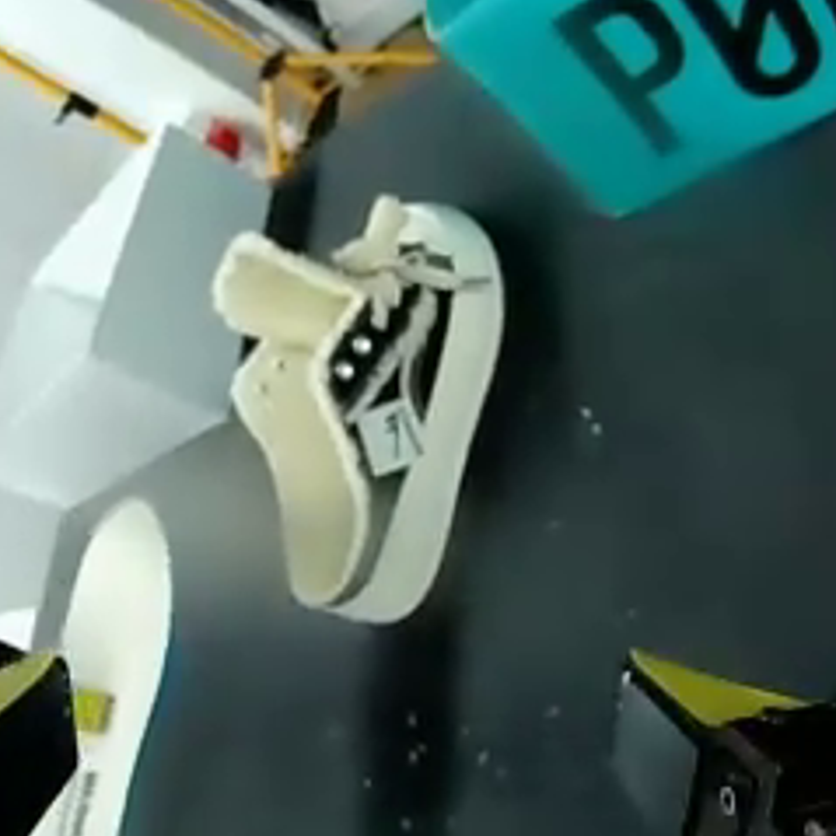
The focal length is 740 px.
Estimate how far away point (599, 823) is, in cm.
26.2
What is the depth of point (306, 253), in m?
0.657
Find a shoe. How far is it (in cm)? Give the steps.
Location: (362, 386)
Opposite edges: (343, 249), (433, 576)
Apparent span = sqrt((433 - 343)^2 + (576 - 249)^2) = 339 px
Physical span ≈ 18.7 cm
Distance from the camera = focal length * physical span / apparent span = 740 * 18.7 / 339 = 40.8 cm
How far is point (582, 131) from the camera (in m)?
0.337
